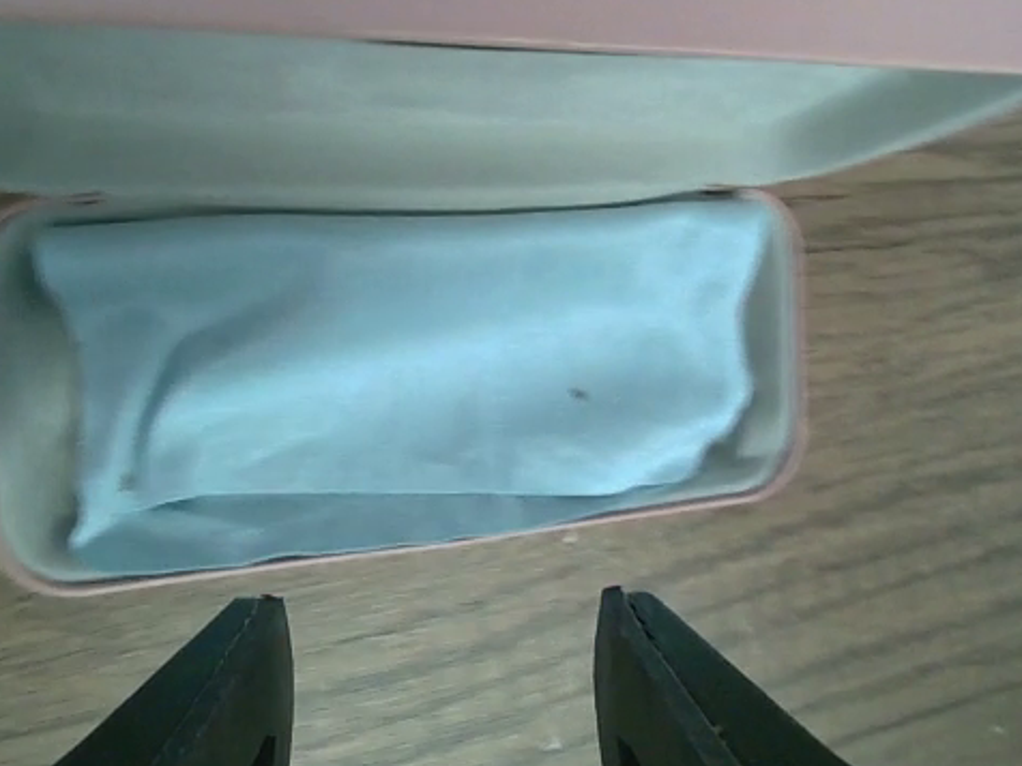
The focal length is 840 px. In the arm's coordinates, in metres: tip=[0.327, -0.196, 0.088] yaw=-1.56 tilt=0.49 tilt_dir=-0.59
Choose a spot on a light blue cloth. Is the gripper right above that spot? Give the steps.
Light blue cloth: pixel (310, 385)
Where the gripper would land: (341, 508)
Error right in the picture ≈ -0.005 m
Error up in the picture ≈ 0.023 m
Picture right, in the arm's axes = (cos(yaw), sin(yaw)) = (cos(-1.56), sin(-1.56)) = (0.011, -1.000)
Picture up, in the arm's axes = (-sin(yaw), cos(yaw)) = (1.000, 0.011)
Move = error right · picture right + error up · picture up = -0.005 · (0.011, -1.000) + 0.023 · (1.000, 0.011) = (0.023, 0.005) m
New position = tip + move = (0.327, -0.196) + (0.023, 0.005) = (0.350, -0.191) m
Distance to move = √(0.023² + 0.005²) = 0.024 m
Lined up (within 0.02 m)? 0.024 ≥ 0.02, so no
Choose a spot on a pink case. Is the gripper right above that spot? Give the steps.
Pink case: pixel (939, 50)
Where the gripper would land: (341, 508)
Error right in the picture ≈ 0.070 m
Error up in the picture ≈ 0.071 m
Picture right, in the arm's axes = (cos(yaw), sin(yaw)) = (cos(-1.56), sin(-1.56)) = (0.011, -1.000)
Picture up, in the arm's axes = (-sin(yaw), cos(yaw)) = (1.000, 0.011)
Move = error right · picture right + error up · picture up = 0.070 · (0.011, -1.000) + 0.071 · (1.000, 0.011) = (0.072, -0.069) m
New position = tip + move = (0.327, -0.196) + (0.072, -0.069) = (0.399, -0.265) m
Distance to move = √(0.072² + (-0.069)²) = 0.100 m
Lined up (within 0.02 m)? 0.100 ≥ 0.02, so no
